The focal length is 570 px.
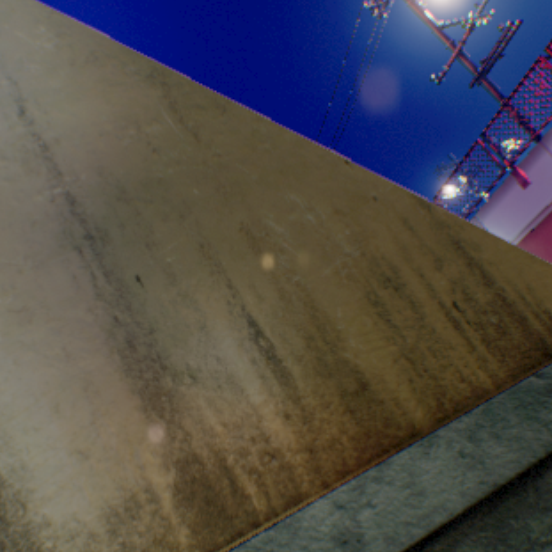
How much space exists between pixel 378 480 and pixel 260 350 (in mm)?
449

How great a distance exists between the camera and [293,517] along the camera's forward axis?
3.90ft

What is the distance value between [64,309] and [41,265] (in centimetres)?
15

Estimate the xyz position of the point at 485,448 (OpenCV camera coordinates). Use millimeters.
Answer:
(503, 425, 1401)

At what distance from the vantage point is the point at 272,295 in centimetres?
162

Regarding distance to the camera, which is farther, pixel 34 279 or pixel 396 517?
pixel 34 279

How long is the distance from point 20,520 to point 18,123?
3.88ft

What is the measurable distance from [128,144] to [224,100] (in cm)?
40

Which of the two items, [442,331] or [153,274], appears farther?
[442,331]

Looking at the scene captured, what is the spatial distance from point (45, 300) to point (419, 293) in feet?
3.54

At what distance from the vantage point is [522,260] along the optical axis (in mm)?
1938

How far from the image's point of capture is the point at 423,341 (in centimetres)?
167

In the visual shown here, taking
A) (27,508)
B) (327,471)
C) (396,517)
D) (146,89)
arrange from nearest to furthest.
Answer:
(27,508)
(396,517)
(327,471)
(146,89)

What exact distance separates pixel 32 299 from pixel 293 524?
0.86 meters

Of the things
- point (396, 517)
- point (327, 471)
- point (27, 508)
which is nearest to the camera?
point (27, 508)

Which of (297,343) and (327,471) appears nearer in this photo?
(327,471)

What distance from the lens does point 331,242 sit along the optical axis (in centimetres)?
178

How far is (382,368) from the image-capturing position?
1.58m

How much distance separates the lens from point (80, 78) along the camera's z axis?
1.90 metres

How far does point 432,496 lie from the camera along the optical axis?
130 cm

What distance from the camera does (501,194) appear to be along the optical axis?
52.6ft

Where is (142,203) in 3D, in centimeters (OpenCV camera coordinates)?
(-40, -21, 169)

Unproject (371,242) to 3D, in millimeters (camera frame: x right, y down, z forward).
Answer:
(288, -95, 1822)
